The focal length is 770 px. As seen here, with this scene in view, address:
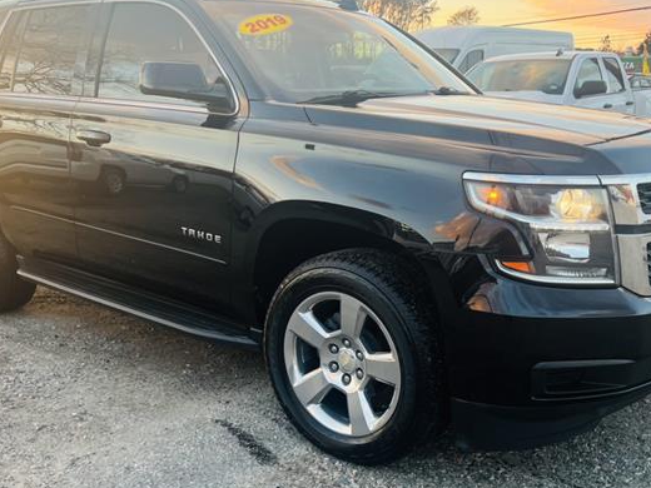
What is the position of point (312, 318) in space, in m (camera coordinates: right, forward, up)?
(-0.05, 3.10, -0.30)

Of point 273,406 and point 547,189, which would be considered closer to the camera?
point 547,189

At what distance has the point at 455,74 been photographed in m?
4.54

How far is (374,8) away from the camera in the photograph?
55.6m

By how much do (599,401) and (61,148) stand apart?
9.55 ft

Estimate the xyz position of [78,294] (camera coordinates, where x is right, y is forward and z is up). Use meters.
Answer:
(-1.34, 4.17, -0.27)

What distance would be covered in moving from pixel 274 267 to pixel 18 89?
216 centimetres

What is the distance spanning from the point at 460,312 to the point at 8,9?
3573mm

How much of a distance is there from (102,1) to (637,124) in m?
2.73

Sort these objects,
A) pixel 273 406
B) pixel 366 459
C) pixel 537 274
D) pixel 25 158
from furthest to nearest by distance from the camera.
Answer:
pixel 25 158
pixel 273 406
pixel 366 459
pixel 537 274

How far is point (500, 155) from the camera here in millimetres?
2632

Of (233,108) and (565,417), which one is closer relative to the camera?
(565,417)

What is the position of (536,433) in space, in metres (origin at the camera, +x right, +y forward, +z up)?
(0.75, 2.72, -0.67)

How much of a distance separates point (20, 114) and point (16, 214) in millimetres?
585

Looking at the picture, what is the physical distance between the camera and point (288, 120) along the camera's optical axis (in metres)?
3.19

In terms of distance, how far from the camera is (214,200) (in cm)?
334

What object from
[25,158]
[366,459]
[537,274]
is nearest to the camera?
[537,274]

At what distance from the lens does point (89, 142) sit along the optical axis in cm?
385

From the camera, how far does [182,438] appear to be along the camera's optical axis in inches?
131

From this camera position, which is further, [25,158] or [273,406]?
[25,158]

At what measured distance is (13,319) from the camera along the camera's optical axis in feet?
16.2

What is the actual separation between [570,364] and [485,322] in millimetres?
317

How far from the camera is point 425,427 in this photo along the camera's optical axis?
283 cm
